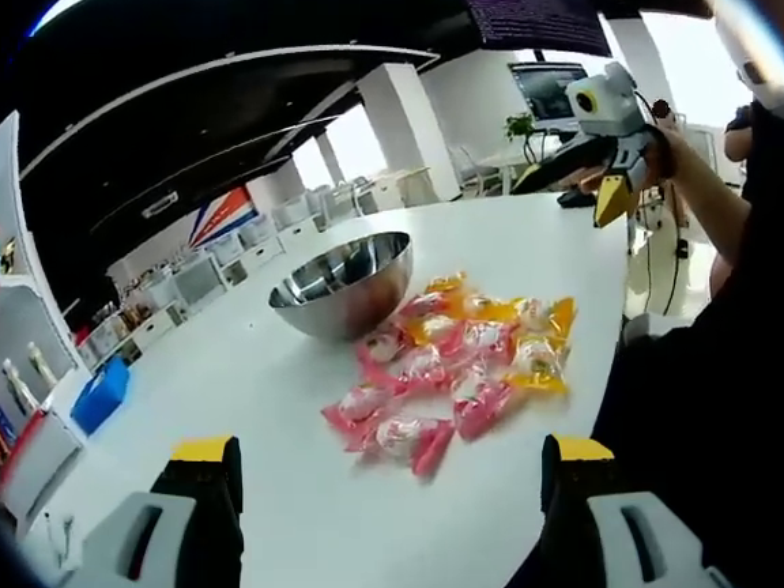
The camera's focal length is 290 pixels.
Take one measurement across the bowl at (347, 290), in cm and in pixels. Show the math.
Real span ≈ 15.6 cm
Edge pixels: (290, 323), (412, 257)
Span in pixels = √((412 − 290)² + (323 − 257)²) = 139 px
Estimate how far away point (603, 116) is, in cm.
18.4
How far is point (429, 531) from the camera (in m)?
0.133
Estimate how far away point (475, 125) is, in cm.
395.3
